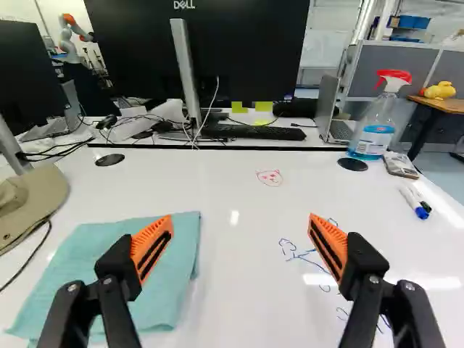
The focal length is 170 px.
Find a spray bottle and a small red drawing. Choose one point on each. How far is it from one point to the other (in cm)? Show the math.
Spray bottle: at (376, 120), depth ≈ 53.9 cm
Small red drawing: at (270, 177), depth ≈ 51.4 cm
Gap across the image ≈ 38.7 cm
Depth gap = 53.9 − 51.4 = 2.5 cm
Distance = √(gap across the image² + depth gap²) = √(38.7² + 2.5²) = 38.8 cm
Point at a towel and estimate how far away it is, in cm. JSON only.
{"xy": [168, 283], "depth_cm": 25.9}
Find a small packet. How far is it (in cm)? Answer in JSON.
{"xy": [400, 165], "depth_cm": 54.8}
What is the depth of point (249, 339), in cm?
21.6
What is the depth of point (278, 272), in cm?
28.6
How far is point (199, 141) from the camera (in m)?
0.717
